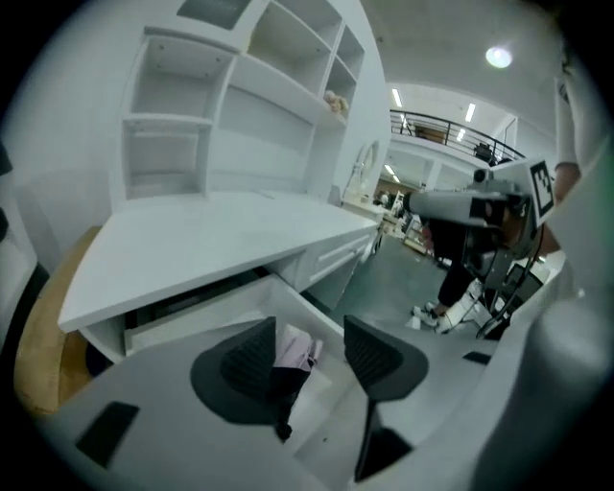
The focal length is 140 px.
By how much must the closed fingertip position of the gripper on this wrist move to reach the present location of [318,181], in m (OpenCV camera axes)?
(0.067, -0.479, 0.781)

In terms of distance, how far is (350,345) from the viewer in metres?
0.08

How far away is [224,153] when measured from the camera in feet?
1.73

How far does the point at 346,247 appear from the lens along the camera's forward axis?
1.654 ft

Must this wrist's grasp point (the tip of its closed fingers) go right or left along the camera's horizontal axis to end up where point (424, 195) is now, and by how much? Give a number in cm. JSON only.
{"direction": "right", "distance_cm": 10.4}

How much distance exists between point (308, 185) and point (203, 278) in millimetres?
918

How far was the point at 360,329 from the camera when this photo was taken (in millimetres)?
73

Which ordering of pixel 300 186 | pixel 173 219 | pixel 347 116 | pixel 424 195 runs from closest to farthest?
pixel 424 195 < pixel 173 219 < pixel 347 116 < pixel 300 186

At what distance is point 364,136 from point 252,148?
1.28 metres

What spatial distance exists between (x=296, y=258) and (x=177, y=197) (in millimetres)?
465

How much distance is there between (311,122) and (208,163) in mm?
724

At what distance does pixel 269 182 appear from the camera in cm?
78.7

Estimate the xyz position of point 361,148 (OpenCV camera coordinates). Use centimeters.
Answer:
(58.7, -106.4, 132.4)

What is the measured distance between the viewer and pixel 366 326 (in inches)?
2.89

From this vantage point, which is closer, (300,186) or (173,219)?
(173,219)

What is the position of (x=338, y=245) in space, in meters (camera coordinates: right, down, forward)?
(0.102, -0.003, 0.457)

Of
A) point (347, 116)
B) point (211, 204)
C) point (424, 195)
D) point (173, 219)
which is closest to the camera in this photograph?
point (424, 195)

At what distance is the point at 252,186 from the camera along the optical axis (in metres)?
0.72

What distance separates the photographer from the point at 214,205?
0.39m

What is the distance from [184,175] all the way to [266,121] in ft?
1.53

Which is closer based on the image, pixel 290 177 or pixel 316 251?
pixel 316 251

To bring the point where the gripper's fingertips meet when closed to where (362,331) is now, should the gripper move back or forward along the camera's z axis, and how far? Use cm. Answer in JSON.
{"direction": "back", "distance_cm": 3.9}

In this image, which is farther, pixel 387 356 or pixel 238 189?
pixel 238 189

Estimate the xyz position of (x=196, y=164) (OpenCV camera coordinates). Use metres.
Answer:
(-0.446, -0.335, 0.455)

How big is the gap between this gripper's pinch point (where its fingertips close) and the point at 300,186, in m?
1.00

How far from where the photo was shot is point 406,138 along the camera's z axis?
2363 millimetres

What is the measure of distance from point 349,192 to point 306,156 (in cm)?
74.5
